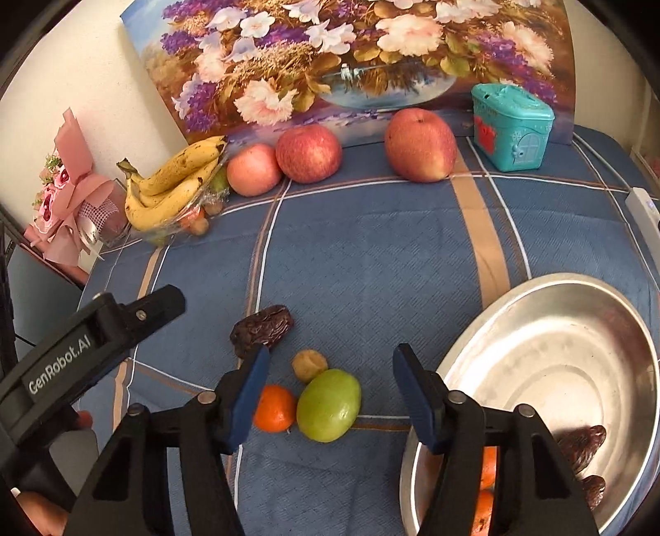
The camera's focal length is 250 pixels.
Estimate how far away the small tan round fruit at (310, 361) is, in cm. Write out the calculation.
True size ≈ 2.4 cm
Edge pixels: (294, 373), (321, 354)
Size in the image = sqrt((321 - 294)^2 + (373 - 354)^2) = 33 px
Distance from the camera = focal length * true size / size in the image = 250 * 2.4 / 33 = 18.2 cm
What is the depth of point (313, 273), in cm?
22.1
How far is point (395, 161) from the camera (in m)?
0.225
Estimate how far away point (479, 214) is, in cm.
19.3
